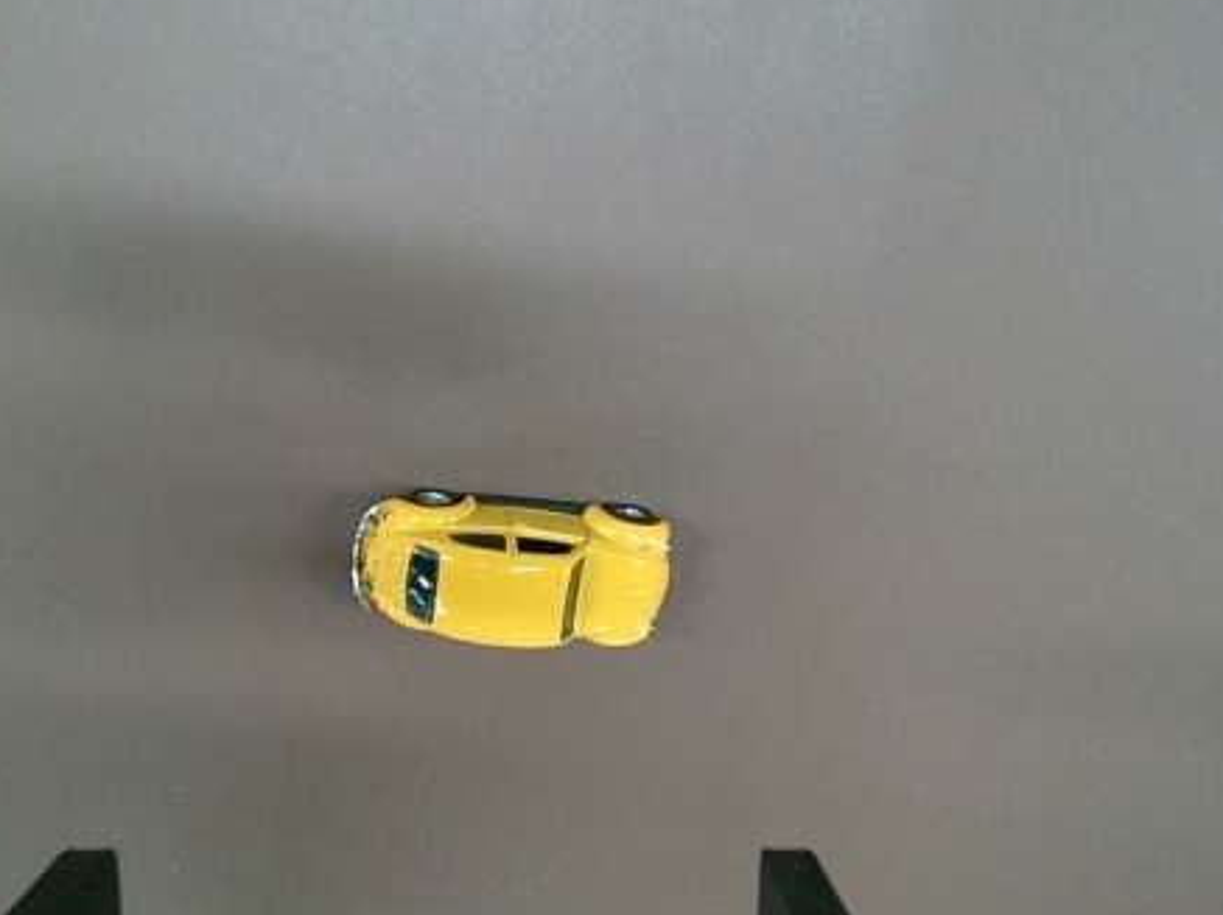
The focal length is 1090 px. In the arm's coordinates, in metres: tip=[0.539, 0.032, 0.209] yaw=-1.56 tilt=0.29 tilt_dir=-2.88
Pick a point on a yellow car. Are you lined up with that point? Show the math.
Yellow car: at (507, 572)
Going straight down, the gripper lands at: (430, 411)
Offset right in the image ≈ 0.023 m
Offset up in the image ≈ -0.043 m
Image right, in the arm's axes = (cos(yaw), sin(yaw)) = (cos(-1.56), sin(-1.56)) = (0.011, -1.000)
Image up, in the arm's axes = (-sin(yaw), cos(yaw)) = (1.000, 0.011)
Move = offset right × image right + offset up × image up = 0.023 × (0.011, -1.000) + (-0.043) × (1.000, 0.011) = (-0.043, -0.023) m
New position = tip + move = (0.539, 0.032) + (-0.043, -0.023) = (0.496, 0.009) m
Length of the move = √((-0.043)² + (-0.023)²) = 0.049 m
Lined up (within 0.02 m)? 0.049 ≥ 0.02, so no
